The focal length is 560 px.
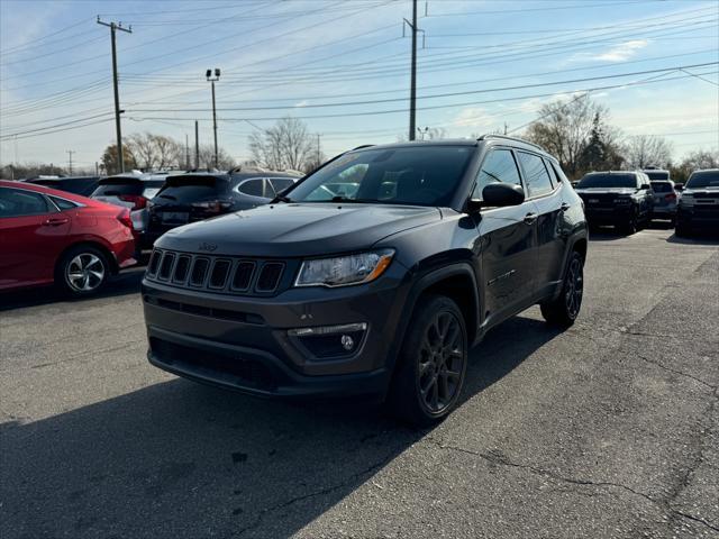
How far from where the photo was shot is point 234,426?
138 inches

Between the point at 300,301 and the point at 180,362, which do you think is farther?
the point at 180,362

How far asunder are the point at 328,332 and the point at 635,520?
1.64 m

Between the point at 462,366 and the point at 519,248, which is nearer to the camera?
the point at 462,366

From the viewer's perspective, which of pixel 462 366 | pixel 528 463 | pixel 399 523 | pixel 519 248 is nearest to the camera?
pixel 399 523

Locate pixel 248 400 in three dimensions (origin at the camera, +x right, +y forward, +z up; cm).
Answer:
(-76, 387, -90)

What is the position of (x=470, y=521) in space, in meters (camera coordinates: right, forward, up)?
(0.50, 2.52, -1.14)

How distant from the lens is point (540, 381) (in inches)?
167

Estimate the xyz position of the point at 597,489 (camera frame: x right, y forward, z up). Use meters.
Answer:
(1.18, 2.78, -1.09)

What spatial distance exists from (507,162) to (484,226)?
3.31 ft

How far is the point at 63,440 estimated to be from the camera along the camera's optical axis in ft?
11.0

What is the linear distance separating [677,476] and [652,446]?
0.33 metres

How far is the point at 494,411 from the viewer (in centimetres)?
369

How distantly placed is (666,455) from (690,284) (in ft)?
19.2

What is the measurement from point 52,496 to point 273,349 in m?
1.30

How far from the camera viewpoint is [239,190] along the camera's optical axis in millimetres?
8742

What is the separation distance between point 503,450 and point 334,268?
1432 mm

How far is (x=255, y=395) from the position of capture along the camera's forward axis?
2879 millimetres

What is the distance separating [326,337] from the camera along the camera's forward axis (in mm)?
2836

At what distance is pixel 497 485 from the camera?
9.25 ft

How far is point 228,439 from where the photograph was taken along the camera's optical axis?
332 cm

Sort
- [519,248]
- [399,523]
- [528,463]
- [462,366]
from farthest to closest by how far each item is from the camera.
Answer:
[519,248] → [462,366] → [528,463] → [399,523]

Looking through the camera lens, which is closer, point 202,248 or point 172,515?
point 172,515
